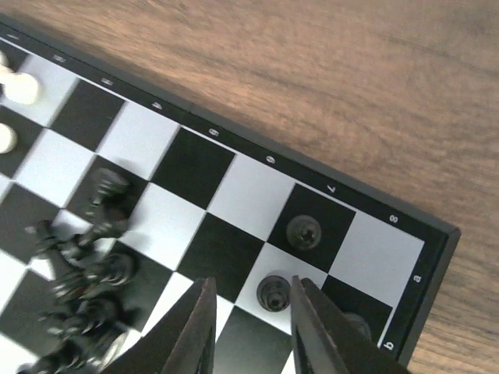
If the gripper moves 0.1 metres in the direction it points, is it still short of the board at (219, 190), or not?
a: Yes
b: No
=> b
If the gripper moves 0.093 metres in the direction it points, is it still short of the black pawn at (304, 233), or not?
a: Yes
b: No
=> b
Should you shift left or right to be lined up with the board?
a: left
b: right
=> a
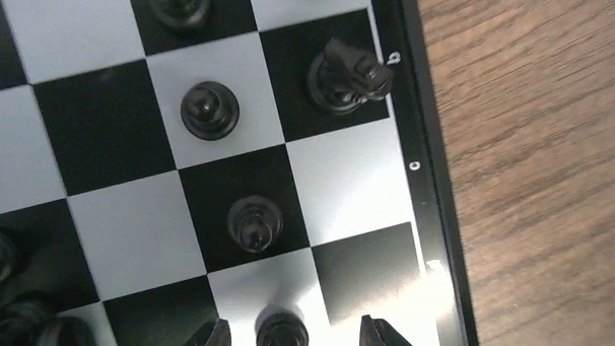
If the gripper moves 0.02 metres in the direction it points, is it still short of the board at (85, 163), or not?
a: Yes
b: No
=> a
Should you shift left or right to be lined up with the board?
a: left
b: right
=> a
